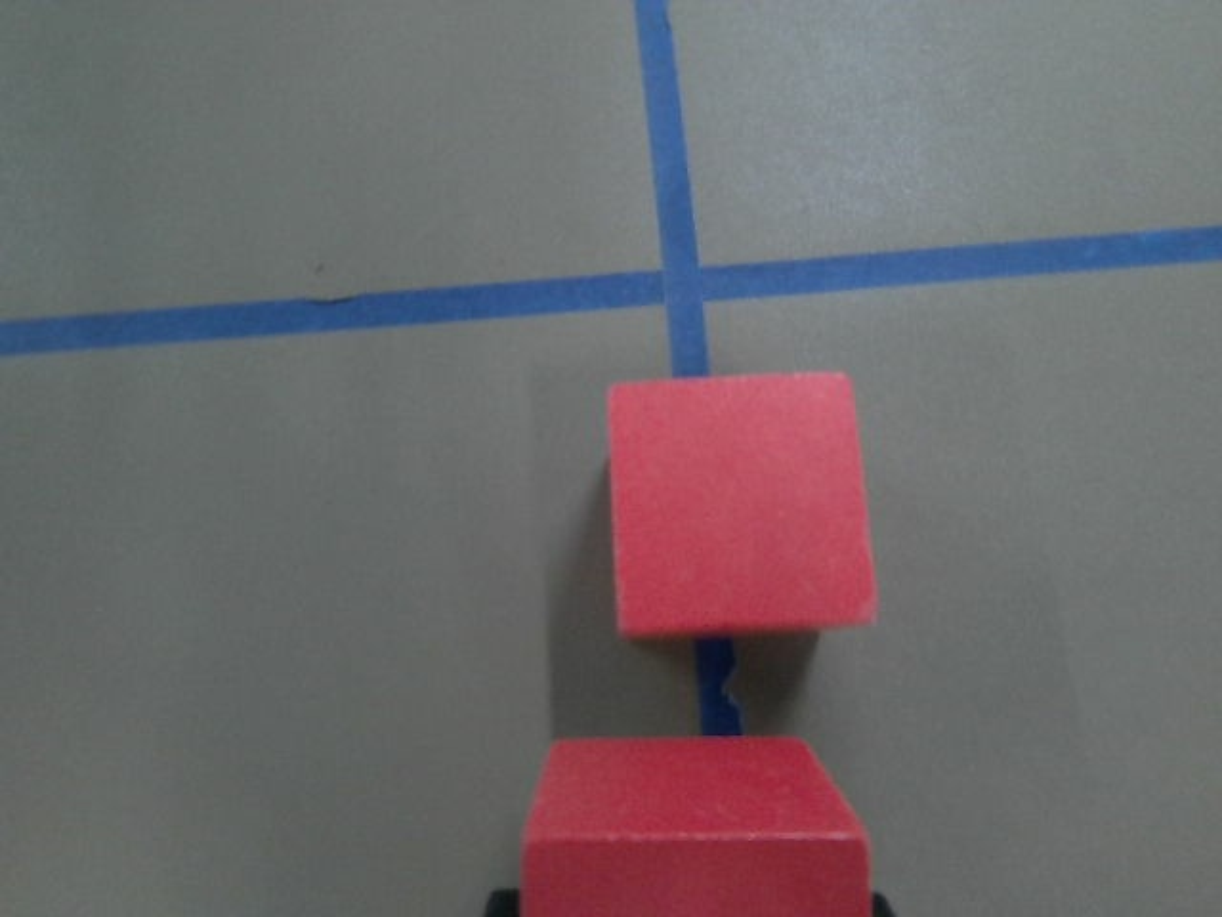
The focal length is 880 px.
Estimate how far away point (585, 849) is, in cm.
13.0
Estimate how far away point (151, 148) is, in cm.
25.4
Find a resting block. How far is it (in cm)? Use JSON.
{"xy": [739, 503], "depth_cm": 17.4}
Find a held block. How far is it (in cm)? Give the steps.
Location: (692, 828)
Opposite edges: (526, 826), (862, 826)
Size in the image = 862 − 526 = 336 px
Real size ≈ 5.1 cm
Depth = focal length × real size ÷ size in the image = 880 × 5.1 ÷ 336 = 13.4 cm
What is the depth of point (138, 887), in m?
0.21
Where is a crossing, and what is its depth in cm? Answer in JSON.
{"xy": [674, 289], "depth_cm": 23.8}
